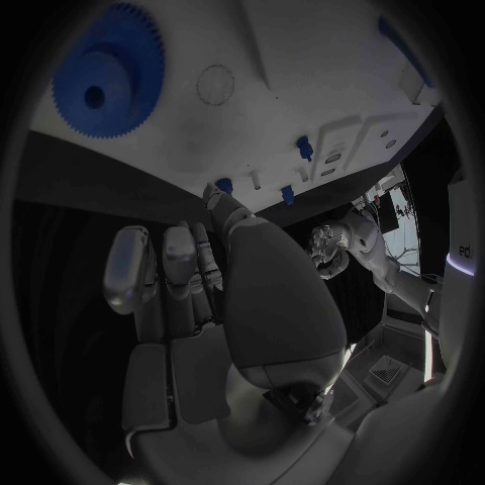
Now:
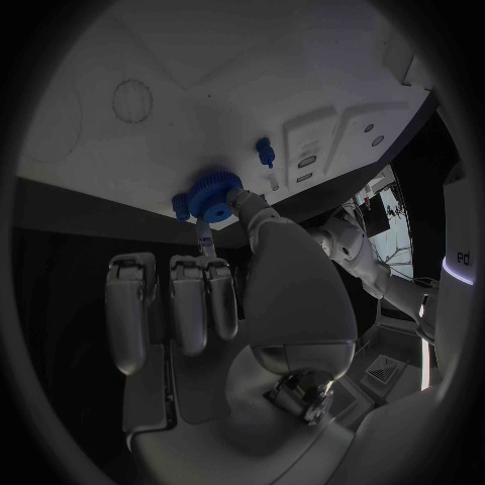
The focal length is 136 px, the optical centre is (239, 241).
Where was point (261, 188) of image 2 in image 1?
[290, 179]
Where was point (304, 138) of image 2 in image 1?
[335, 140]
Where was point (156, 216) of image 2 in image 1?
[195, 199]
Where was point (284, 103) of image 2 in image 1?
[325, 111]
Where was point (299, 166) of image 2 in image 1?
[326, 162]
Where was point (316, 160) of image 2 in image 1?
[340, 157]
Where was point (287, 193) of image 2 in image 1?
[311, 185]
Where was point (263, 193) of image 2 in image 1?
[290, 184]
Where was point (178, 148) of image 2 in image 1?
[238, 135]
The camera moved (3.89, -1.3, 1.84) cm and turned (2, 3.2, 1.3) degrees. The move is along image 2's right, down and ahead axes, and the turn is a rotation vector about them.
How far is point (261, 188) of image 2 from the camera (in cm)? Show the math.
In image 1: (290, 179)
Lens distortion: too large to triangulate
Depth by eye ~ 19.9 cm
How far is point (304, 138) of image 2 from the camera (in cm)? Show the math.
In image 1: (335, 140)
Lens distortion: too large to triangulate
Depth by eye ~ 10.8 cm
